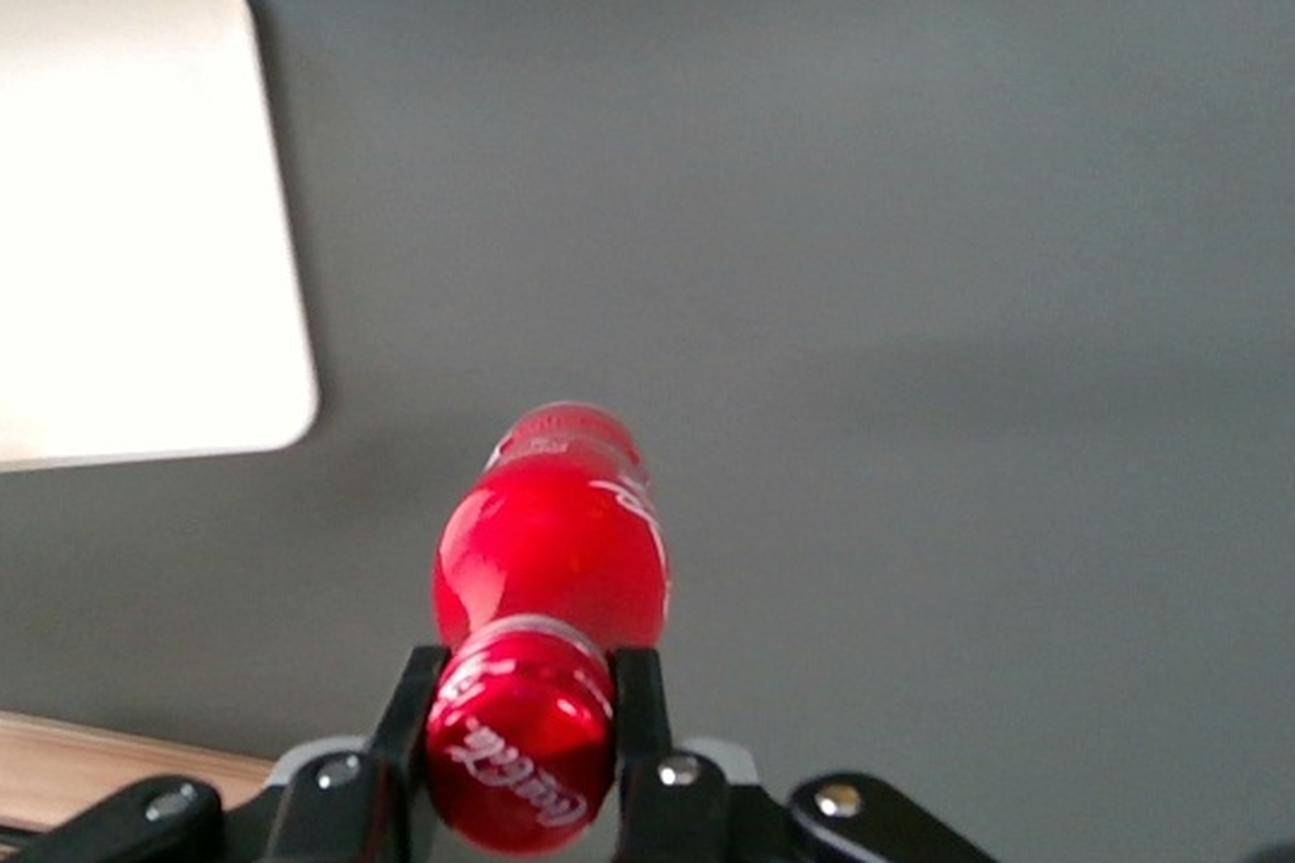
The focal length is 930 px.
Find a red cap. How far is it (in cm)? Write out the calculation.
Pixel: (522, 717)
Opposite edges: (521, 616), (521, 854)
Size in pixels = 854 − 616 = 238 px
Actual size ≈ 3.1 cm
Distance = focal length × actual size ÷ size in pixels = 930 × 3.1 ÷ 238 = 12.1 cm
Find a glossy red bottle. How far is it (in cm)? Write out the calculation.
Pixel: (548, 561)
Opposite edges: (439, 625), (660, 632)
Size in pixels = √((660 − 439)² + (632 − 625)²) = 221 px
Actual size ≈ 4.2 cm
Distance = focal length × actual size ÷ size in pixels = 930 × 4.2 ÷ 221 = 17.7 cm
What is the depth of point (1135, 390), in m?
0.526
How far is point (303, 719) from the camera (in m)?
0.594
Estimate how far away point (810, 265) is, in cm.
51.0
